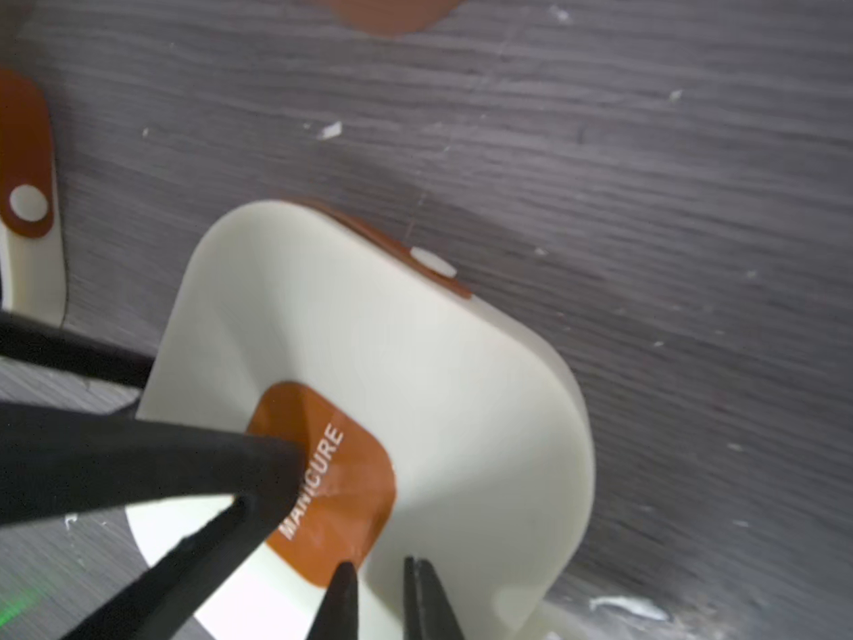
Input: How far does the brown label at (328,475) lie from the point of view of this shot? Answer in a sentence.
Output: I'd say 9.9 centimeters.
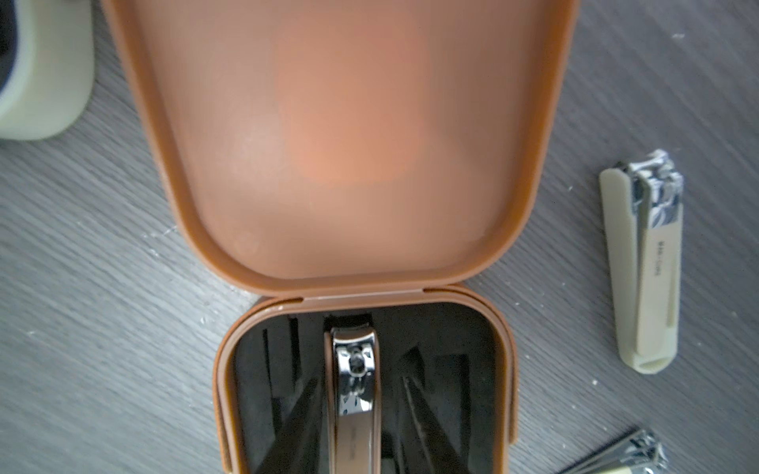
Input: How far does the brown clipper at (354,390) lie from the point of view of this shot? Answer in a sentence.
Output: I'd say 8.0 centimeters.
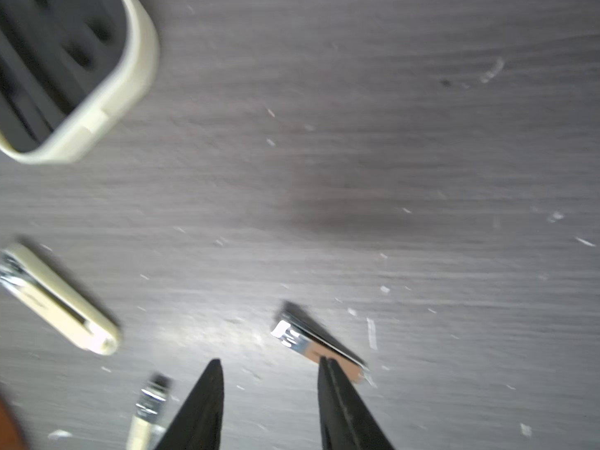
Input: How far does the small brown clipper at (317,343) lie from the point of view of this shot? Answer in a sentence.
Output: I'd say 16.1 centimeters.
